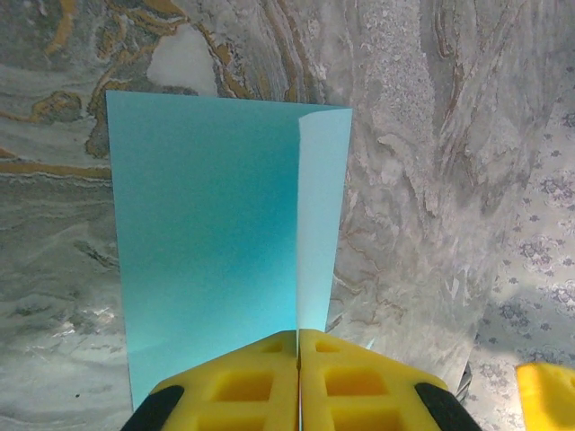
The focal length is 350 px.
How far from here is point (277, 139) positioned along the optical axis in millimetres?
122

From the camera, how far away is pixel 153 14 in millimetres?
84

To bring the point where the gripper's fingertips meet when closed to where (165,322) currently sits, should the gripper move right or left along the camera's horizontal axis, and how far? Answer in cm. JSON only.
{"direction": "left", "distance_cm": 4.1}

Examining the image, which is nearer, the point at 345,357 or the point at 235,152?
the point at 345,357

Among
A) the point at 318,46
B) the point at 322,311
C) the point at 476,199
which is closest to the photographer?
the point at 318,46

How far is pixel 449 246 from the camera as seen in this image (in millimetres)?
318

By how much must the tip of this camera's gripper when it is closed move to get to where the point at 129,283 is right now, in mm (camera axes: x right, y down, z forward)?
(-47, -16, 6)

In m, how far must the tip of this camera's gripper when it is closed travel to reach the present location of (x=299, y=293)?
0.06

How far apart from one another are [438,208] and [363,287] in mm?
104

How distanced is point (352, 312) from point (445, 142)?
13.4 cm

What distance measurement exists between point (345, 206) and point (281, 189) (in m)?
0.05

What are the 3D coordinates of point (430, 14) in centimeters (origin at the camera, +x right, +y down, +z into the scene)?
(7.3, -10.5, 18.3)

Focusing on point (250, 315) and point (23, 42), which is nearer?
point (23, 42)

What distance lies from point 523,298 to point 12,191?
73.4 centimetres

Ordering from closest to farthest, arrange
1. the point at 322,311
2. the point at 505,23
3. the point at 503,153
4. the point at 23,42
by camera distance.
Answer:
the point at 23,42, the point at 322,311, the point at 505,23, the point at 503,153

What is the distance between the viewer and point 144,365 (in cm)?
10.9

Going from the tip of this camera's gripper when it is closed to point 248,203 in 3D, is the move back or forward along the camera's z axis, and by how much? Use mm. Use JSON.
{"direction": "forward", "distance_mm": 27}

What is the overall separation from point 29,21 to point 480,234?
0.42 meters

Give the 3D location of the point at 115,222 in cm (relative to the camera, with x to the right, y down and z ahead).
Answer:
(-4.6, 0.2, 9.1)

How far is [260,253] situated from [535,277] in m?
0.65

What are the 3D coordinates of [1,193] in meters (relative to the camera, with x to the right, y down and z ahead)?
(-0.060, -0.005, 0.072)

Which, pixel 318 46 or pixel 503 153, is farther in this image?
pixel 503 153

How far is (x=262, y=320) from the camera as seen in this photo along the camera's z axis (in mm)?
141

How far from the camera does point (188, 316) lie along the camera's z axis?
116 millimetres

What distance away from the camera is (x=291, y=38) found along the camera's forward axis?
0.388 feet

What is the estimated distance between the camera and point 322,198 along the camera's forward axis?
0.15 metres

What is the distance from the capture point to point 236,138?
110 millimetres
